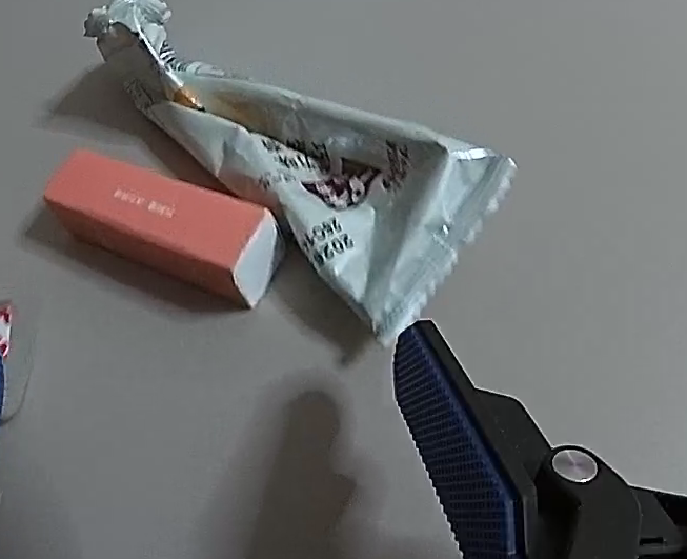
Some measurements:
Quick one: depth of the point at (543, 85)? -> 18.2 cm
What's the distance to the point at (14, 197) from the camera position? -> 19.3 cm
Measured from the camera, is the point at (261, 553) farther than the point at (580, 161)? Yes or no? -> No
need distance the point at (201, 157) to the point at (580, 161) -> 10.6 cm
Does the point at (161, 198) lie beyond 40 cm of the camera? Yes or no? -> No
